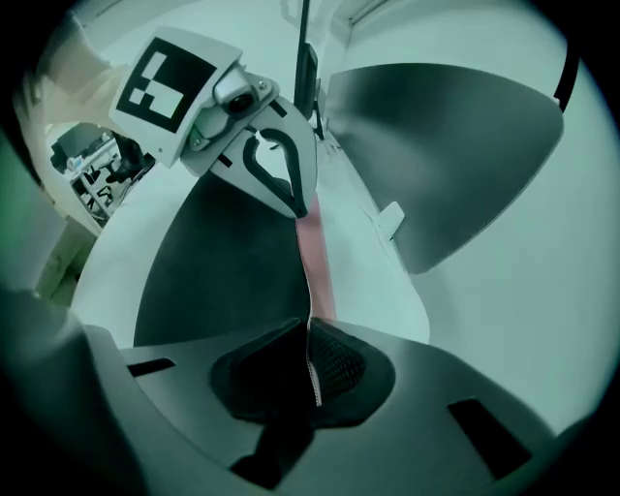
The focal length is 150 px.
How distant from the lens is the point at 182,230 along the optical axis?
0.187 metres

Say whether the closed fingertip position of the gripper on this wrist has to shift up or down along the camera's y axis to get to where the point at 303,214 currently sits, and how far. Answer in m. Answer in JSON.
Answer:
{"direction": "up", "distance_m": 0.087}

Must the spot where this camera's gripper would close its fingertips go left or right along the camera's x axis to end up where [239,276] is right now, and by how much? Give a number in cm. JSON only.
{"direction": "left", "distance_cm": 7.4}

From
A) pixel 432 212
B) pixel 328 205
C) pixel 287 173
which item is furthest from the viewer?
pixel 287 173

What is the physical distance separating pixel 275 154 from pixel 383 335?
0.433 m

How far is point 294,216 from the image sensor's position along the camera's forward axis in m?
0.156

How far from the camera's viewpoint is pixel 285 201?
0.144 metres

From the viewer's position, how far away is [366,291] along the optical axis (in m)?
0.173

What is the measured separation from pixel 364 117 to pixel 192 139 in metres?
0.349

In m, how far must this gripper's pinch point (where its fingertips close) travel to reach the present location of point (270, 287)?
0.066

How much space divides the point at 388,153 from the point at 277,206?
0.210 m

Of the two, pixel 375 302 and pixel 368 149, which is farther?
pixel 368 149

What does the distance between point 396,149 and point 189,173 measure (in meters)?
0.440

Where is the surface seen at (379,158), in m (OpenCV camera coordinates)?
(0.132, -0.162, 0.233)

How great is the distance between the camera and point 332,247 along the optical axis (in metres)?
0.204

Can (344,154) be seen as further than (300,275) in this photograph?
Yes

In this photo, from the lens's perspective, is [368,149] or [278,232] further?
[368,149]

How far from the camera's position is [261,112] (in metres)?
0.092

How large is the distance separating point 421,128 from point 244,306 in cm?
30.2

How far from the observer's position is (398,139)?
173 mm

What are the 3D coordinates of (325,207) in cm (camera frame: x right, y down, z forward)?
(3.0, -6.6, 24.9)

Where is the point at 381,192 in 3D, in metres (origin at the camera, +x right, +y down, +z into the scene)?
(0.132, -0.096, 0.240)

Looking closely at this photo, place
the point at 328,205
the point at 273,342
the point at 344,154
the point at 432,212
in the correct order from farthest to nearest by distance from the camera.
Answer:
the point at 344,154, the point at 328,205, the point at 432,212, the point at 273,342

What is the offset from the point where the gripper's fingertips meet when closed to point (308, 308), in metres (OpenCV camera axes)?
(0.008, 0.016, 0.047)

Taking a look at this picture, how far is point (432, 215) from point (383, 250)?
0.091 m

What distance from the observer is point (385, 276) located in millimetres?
187

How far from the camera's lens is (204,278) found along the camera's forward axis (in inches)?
6.12
